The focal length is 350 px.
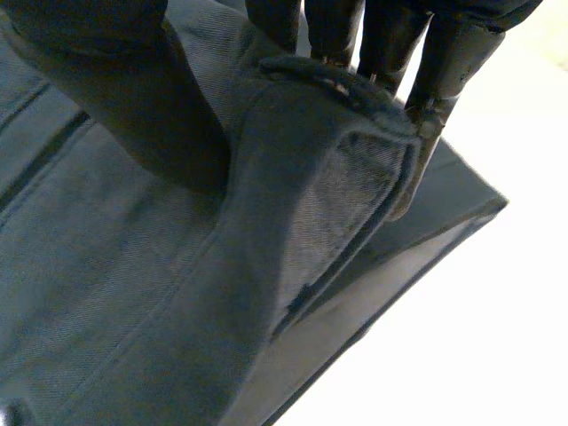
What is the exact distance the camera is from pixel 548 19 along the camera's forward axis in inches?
22.07

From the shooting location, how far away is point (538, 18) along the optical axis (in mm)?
571

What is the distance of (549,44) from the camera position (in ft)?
1.858

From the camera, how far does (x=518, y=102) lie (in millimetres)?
429

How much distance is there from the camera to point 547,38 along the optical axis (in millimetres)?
568

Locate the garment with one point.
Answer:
(134, 294)
